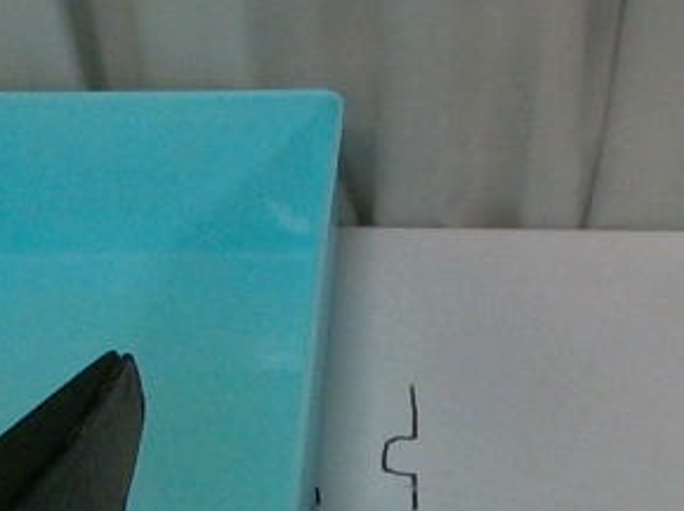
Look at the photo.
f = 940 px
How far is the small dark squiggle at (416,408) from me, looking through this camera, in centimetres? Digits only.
45.3
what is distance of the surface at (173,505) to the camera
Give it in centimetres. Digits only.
41.0
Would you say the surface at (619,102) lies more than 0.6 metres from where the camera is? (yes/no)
no
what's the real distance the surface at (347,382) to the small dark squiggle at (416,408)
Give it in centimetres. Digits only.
3.7
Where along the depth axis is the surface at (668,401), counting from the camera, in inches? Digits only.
17.6
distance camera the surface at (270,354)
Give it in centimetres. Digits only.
47.9
